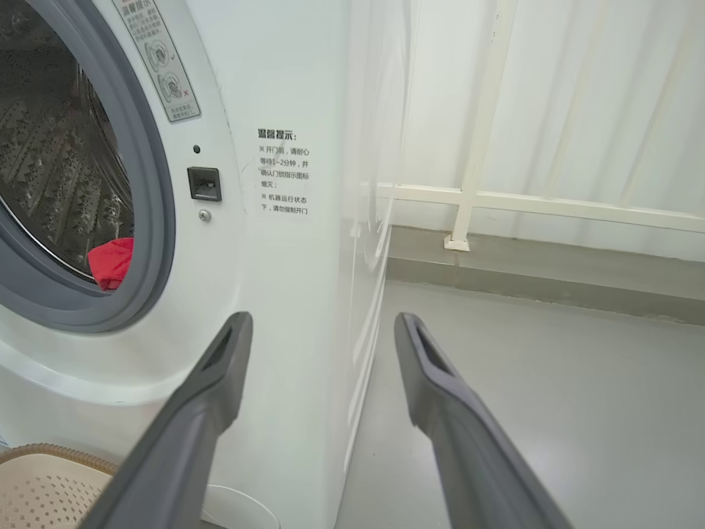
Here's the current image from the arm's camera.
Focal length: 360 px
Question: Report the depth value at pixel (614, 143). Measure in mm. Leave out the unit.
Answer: 944

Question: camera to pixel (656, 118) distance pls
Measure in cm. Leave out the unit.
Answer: 89.4

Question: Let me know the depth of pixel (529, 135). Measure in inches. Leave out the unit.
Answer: 38.0

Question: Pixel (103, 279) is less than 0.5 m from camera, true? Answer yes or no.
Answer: Yes

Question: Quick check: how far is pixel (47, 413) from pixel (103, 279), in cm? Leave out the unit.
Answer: 19.8

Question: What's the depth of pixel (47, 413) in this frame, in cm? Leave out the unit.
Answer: 38.5

